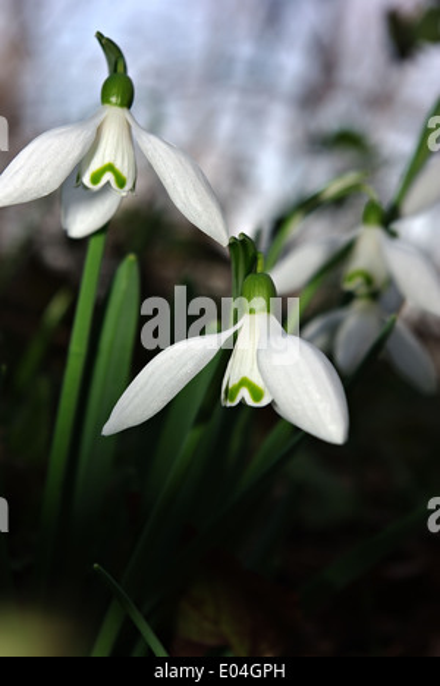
[request] Checking: how far is the point at (0, 587) from my camera right now, in m? A rough figure will do. Just the number.
[reply] 0.22
[request] Tell me which of the curved flower stem at (69, 408) and the drooping white petal at (165, 380) is more distant from the lens.
[reply] curved flower stem
[request] Quick sanity check: the snowdrop flower at (247, 374) more than 0.08 m out from the camera? Reply YES or NO.
[reply] YES
[request] depth of the point at (301, 403)
Give it in m. A rough figure will do. Just the number.
[reply] 0.18
[request] From this vantage point, how far off is the point at (236, 365), in m? A rough figure will do. Just the number.
[reply] 0.19
[request] Tell me the distance from the viewpoint to the point at (254, 298). Give it in m. A rough figure will do. Just the number.
[reply] 0.19
